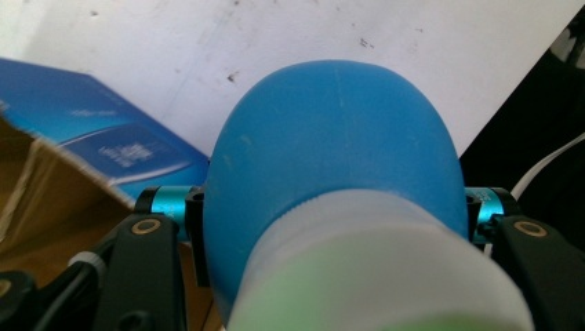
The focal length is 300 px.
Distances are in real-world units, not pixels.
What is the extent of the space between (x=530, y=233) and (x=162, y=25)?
0.35m

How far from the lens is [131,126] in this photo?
0.27m

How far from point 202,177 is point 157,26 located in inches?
6.64

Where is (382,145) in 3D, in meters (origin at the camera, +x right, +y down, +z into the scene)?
(0.025, -0.006, 0.084)

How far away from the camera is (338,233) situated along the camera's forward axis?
61mm

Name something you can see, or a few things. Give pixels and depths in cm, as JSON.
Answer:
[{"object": "bottle", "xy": [331, 145], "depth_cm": 8.3}, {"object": "box", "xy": [97, 141], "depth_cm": 20.7}]

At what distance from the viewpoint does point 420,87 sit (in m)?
0.32

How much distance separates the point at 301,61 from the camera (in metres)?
0.32

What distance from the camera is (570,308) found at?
0.06 meters

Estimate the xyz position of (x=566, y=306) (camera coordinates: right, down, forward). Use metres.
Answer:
(0.056, 0.029, 0.061)

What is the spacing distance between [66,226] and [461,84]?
409 millimetres

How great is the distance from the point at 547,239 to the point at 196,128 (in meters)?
0.31

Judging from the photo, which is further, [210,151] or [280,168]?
[210,151]

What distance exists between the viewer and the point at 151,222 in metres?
0.09

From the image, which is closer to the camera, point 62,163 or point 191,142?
point 62,163

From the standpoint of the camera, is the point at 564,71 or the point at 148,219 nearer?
the point at 148,219

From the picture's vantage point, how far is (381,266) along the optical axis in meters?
0.05

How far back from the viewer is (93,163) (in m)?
0.18
